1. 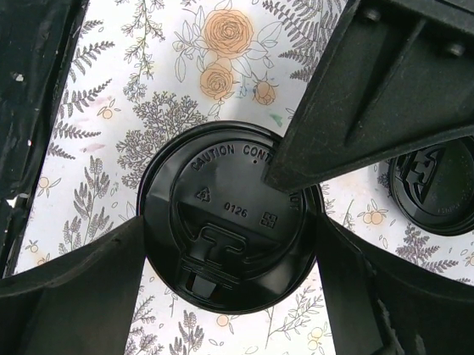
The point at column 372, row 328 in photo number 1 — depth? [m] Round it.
0.09 m
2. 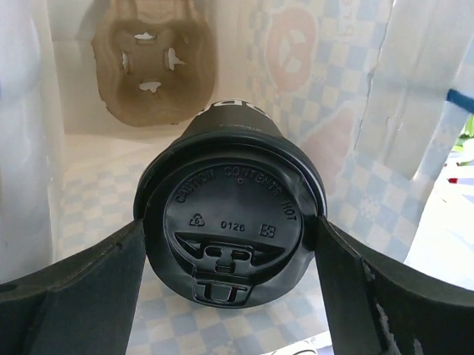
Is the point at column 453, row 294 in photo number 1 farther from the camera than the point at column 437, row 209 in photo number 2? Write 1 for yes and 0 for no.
0
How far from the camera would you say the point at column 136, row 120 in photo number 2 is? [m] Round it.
0.32 m
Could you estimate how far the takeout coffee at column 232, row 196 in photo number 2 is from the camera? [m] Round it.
0.14 m
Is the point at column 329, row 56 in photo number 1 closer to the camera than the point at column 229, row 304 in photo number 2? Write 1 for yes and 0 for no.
1
